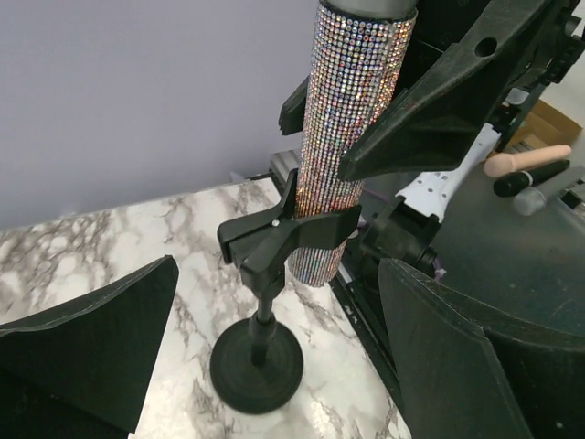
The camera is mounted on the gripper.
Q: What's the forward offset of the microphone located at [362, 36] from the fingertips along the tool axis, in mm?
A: 58
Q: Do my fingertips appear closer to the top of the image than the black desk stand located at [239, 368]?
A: yes
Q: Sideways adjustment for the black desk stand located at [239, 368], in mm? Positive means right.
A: -58
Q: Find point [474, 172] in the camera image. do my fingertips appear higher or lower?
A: lower
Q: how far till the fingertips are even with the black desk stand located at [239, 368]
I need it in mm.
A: 54
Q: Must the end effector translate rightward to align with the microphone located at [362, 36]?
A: yes
